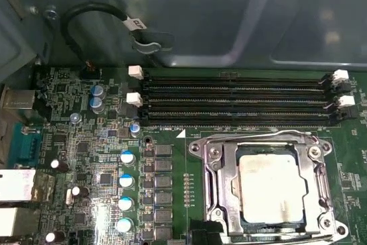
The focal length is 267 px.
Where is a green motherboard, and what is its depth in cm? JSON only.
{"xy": [97, 188], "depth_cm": 17.0}
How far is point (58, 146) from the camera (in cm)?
17.7
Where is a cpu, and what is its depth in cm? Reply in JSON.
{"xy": [270, 188], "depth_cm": 17.1}
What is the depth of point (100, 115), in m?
0.186
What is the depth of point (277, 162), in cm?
17.6
